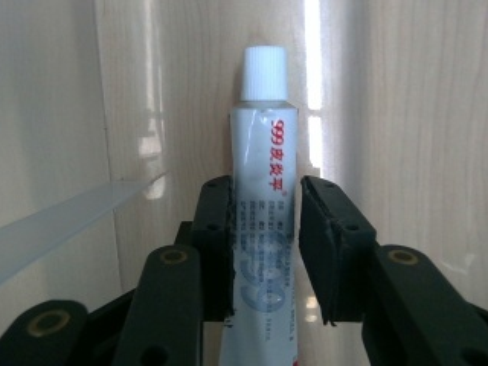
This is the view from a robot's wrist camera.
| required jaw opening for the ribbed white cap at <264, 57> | 11 mm. |
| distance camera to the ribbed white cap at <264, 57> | 88 mm. |
